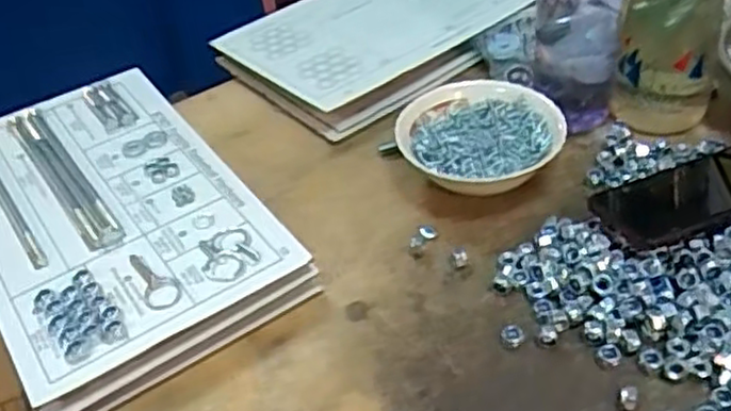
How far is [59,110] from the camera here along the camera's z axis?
79.6 cm

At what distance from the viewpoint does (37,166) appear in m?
0.730

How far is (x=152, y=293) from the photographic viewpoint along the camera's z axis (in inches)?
23.04

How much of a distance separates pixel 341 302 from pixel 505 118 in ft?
0.783

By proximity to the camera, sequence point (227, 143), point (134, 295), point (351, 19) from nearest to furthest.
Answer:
point (134, 295), point (227, 143), point (351, 19)

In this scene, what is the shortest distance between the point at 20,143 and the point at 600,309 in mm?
563

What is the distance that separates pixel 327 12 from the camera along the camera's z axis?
0.908 metres

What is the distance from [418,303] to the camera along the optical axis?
60.5cm

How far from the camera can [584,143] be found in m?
0.741

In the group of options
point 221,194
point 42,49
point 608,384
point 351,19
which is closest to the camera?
point 608,384

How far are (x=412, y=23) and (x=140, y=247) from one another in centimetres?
43.6

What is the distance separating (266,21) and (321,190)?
295 mm

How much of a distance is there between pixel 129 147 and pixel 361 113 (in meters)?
0.234

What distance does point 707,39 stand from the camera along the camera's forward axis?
2.430 feet

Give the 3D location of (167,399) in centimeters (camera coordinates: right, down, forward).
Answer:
(-14.5, 14.2, 55.6)

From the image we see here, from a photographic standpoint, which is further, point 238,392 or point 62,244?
point 62,244

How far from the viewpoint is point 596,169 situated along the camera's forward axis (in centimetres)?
69.6

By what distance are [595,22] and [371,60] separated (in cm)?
23.5

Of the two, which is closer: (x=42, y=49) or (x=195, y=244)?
(x=195, y=244)

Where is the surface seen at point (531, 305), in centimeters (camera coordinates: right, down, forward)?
(12.8, 7.7, 58.7)

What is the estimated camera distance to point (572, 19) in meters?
0.751

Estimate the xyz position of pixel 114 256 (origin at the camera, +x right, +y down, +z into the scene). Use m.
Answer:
(-0.205, 0.041, 0.620)
